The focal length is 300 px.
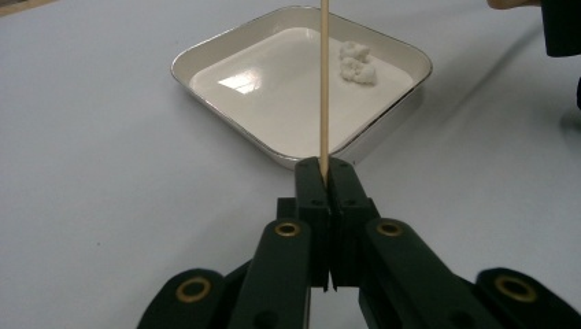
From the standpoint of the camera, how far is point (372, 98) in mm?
216

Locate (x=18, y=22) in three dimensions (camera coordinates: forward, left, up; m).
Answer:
(0.300, 0.275, 0.144)

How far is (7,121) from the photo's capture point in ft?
0.674

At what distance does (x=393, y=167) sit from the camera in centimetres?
17.7

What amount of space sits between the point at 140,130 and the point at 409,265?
0.192m

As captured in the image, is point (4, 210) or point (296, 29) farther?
point (296, 29)

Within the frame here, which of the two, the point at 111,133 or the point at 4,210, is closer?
the point at 4,210

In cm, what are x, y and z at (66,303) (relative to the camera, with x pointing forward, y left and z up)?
(13.0, 9.9, -6.1)

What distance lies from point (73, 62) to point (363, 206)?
28.9 cm

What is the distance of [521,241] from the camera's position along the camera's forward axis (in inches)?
5.77

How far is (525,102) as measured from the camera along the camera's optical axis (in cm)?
21.4

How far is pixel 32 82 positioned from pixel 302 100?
0.216 meters

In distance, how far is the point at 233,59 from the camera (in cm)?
24.9

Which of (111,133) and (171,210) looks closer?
(171,210)

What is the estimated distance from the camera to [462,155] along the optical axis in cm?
18.3

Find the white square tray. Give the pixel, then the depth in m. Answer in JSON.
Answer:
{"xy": [206, 58], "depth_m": 0.238}

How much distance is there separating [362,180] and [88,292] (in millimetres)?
146

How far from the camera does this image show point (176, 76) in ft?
0.681

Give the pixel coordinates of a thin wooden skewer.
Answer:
(324,82)
